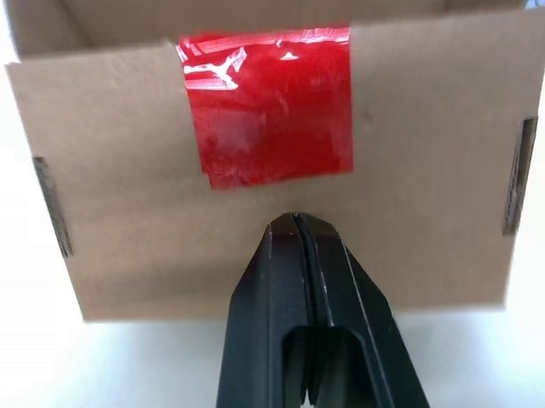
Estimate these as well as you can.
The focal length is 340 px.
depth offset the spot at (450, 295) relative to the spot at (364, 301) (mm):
39
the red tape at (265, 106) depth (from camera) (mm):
85
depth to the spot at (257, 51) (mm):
82
